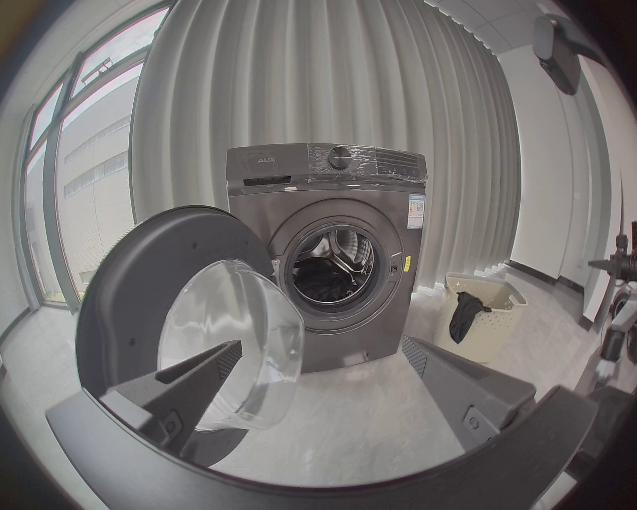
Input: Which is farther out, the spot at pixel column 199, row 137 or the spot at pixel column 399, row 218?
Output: The spot at pixel column 199, row 137 is farther.
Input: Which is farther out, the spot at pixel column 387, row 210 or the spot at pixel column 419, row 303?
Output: The spot at pixel column 419, row 303 is farther.
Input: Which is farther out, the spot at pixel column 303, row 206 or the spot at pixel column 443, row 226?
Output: The spot at pixel column 443, row 226 is farther.
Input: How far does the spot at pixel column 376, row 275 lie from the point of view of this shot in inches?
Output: I'd say 22.2 in.
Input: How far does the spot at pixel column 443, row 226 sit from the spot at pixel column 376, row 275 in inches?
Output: Somewhere around 34.7 in.
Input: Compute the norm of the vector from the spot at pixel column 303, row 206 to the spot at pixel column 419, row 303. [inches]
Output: Approximately 43.0 in.
